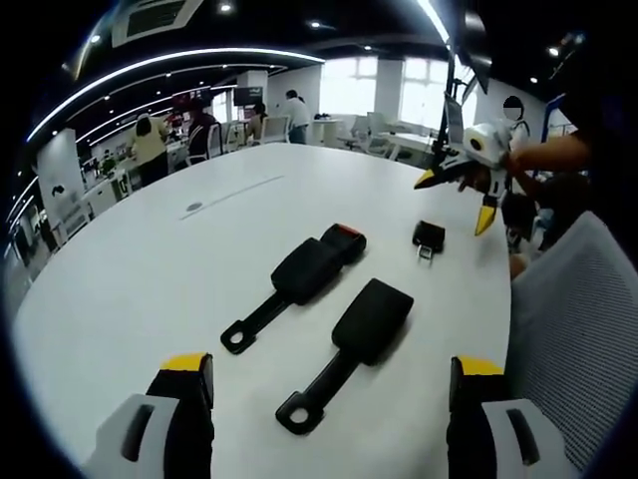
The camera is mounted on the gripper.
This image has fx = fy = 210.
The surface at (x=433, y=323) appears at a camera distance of 0.206 m.
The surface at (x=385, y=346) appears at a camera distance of 0.188 m.
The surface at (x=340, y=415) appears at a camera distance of 0.137 m.
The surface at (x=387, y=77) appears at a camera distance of 2.902 m.
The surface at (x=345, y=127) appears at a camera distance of 3.834 m.
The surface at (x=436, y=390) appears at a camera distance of 0.148 m.
